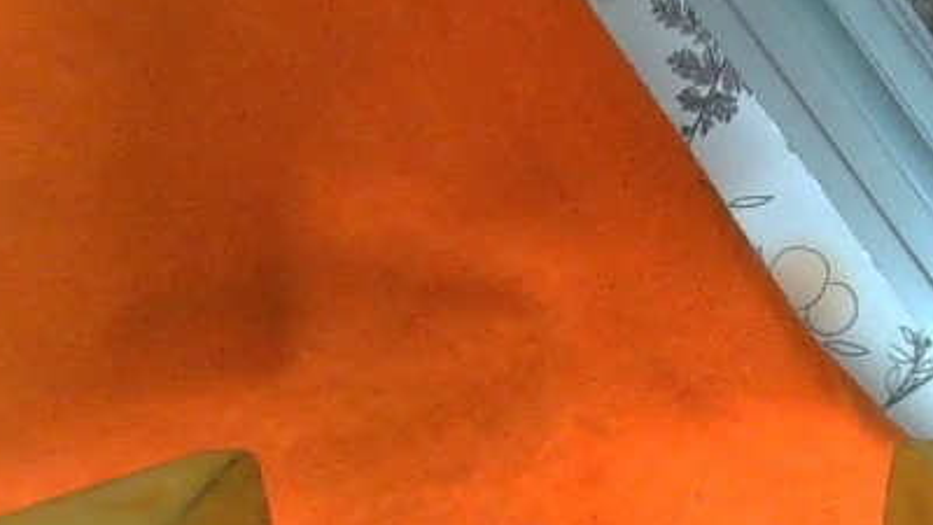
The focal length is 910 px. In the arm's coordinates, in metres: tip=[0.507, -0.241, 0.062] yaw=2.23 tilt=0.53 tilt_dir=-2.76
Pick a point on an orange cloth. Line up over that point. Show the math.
Orange cloth: pixel (229, 136)
Spot straight below the gripper: (538, 415)
Error right in the image: about -0.041 m
Error up in the image: about 0.038 m
Image right, in the arm's axes = (cos(yaw), sin(yaw)) = (cos(2.23), sin(2.23)) = (-0.612, 0.790)
Image up, in the arm's axes = (-sin(yaw), cos(yaw)) = (-0.790, -0.612)
Move = error right * image right + error up * image up = -0.041 * (-0.612, 0.790) + 0.038 * (-0.790, -0.612) = (-0.005, -0.056) m
New position = tip + move = (0.507, -0.241) + (-0.005, -0.056) = (0.502, -0.297) m
Distance to move = sqrt((-0.005)^2 + (-0.056)^2) = 0.056 m
Lined up before moving (within 0.02 m)? 0.056 >= 0.02, so no
